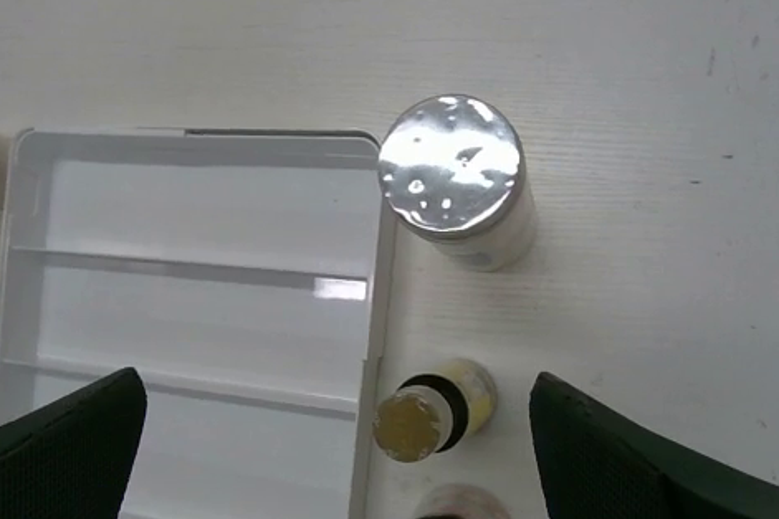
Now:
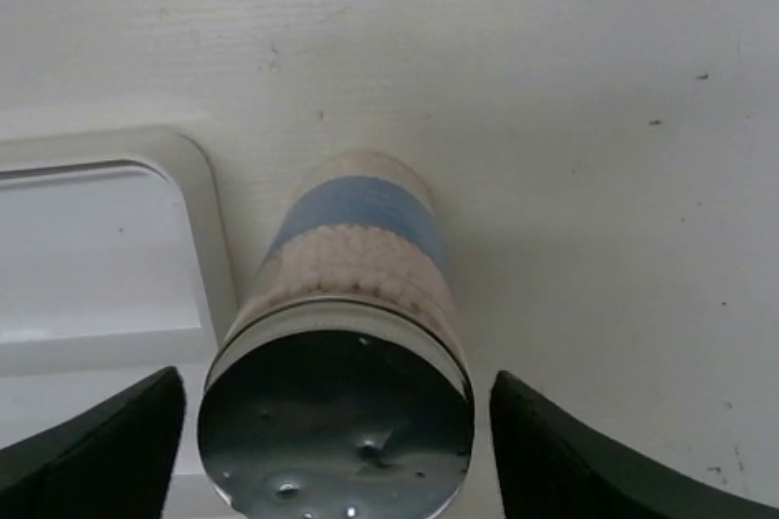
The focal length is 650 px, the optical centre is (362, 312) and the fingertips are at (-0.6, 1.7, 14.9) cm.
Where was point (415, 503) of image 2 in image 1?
[481, 201]
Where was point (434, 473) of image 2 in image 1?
[494, 180]
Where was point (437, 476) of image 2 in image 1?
[498, 184]
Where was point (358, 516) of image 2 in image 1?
[449, 208]
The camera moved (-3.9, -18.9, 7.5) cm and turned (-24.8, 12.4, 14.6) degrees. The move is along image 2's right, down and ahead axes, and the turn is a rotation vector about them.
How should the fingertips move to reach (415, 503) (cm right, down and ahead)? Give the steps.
Same point in image 1: (481, 201)
Lens distortion: small
Corrected for the turn = (481, 201) rotated by (24.8, -12.4, -14.6) degrees = (269, -143)
Parallax in y = -143 - 503 = -646 px
Pixels from centre = -143 - 312 = -455 px
Depth = (focal length × move down - pixels from centre × move ahead) / parallax = (650 × (-18.9) - (-455) × 7.5) / (-646) = (-12285 - (-3412.5)) / (-646) = -8872.5 / (-646) = 13.7 cm
Right of the camera = (x - centre x) × depth / focal length = (415 - 362) × 13.7 / 650 = 1.1 cm
Down from the camera = (y - centre y) × depth / focal length = (503 - 312) × 13.7 / 650 = 4.0 cm
Offset = (right, down, depth) - fingertips = (1.1, 4.0, 13.7) - (-0.6, 1.7, 14.9) = (1.7, 2.3, -1.2) cm
Is that point where the fingertips would close? maybe
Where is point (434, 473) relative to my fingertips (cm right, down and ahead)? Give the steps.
Same point in image 1: (494, 180)
Lens distortion: small
Corrected for the turn = (494, 180) rotated by (24.8, -12.4, -14.6) degrees = (278, -176)
Parallax in y = -176 - 473 = -649 px
Pixels from centre = -176 - 312 = -488 px
Depth = (focal length × move down - pixels from centre × move ahead) / parallax = (650 × (-18.9) - (-488) × 7.5) / (-649) = (-12285 - (-3660)) / (-649) = -8625 / (-649) = 13.3 cm
Right of the camera = (x - centre x) × depth / focal length = (434 - 362) × 13.3 / 650 = 1.5 cm
Down from the camera = (y - centre y) × depth / focal length = (473 - 312) × 13.3 / 650 = 3.3 cm
Offset = (right, down, depth) - fingertips = (1.5, 3.3, 13.3) - (-0.6, 1.7, 14.9) = (2.1, 1.6, -1.6) cm
Is that point where the fingertips would close? maybe
